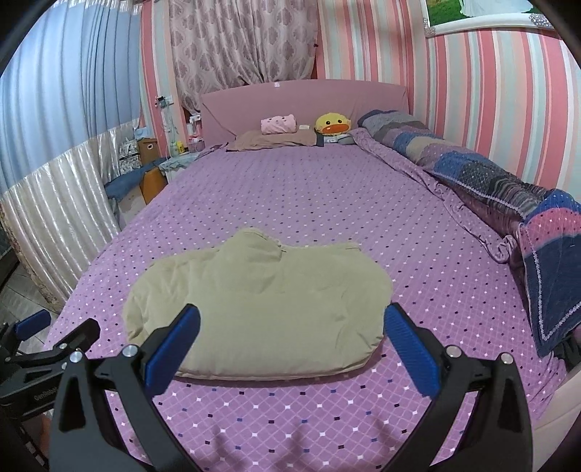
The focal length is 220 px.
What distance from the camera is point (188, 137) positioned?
198.0 cm

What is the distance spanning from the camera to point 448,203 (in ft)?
2.401

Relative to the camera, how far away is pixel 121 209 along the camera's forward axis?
1508mm

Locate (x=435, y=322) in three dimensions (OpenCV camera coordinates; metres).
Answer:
(0.302, 0.174, 0.376)

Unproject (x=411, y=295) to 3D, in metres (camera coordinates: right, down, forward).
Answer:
(0.272, 0.126, 0.444)

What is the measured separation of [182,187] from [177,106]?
1413mm

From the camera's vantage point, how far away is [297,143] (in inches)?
62.59

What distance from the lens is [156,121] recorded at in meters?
1.860

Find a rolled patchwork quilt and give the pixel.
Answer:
(483, 178)

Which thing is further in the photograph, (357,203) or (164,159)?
(164,159)

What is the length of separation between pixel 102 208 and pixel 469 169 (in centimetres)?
227.3

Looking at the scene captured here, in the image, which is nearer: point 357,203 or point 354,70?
point 357,203

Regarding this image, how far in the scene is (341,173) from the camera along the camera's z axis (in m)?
1.058

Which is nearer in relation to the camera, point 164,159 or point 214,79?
point 214,79

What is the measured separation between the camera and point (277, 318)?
1.050 ft

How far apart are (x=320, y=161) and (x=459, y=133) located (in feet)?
3.401

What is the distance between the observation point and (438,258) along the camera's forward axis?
0.529 m

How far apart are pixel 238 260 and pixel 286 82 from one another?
1.890 m
